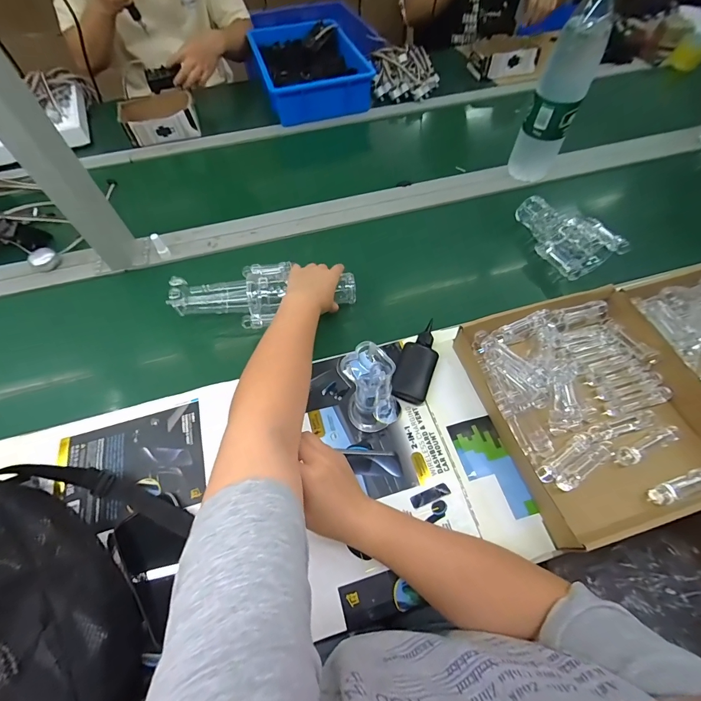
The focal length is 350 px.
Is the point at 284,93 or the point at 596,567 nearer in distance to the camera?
the point at 596,567

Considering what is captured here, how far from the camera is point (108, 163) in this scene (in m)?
0.862

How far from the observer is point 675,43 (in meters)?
1.145

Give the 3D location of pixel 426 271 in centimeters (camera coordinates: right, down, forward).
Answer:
(26.1, -27.1, 118.3)

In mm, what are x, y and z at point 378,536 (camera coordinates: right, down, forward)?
(29, 195, 363)

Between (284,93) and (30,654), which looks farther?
(284,93)

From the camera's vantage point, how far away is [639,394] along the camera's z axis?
19.67 inches

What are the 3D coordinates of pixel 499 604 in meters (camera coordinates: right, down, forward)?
(0.146, 0.249, 0.339)

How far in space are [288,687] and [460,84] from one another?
1532mm

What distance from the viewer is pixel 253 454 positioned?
0.957 feet

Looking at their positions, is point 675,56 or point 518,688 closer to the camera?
point 518,688

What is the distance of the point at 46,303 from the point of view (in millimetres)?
875

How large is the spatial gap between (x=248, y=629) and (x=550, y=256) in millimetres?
695

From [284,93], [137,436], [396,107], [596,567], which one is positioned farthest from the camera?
[396,107]

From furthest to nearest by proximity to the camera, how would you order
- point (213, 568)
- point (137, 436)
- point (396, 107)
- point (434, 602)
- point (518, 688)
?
point (396, 107), point (137, 436), point (434, 602), point (518, 688), point (213, 568)

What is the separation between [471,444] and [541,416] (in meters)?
0.106

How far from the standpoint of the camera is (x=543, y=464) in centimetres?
46.0

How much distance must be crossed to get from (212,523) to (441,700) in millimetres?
218

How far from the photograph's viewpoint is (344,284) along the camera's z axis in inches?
22.82

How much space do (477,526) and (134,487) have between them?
1.446 feet

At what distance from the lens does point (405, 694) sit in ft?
0.861

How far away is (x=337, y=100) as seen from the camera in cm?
91.8

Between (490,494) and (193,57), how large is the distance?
1230mm
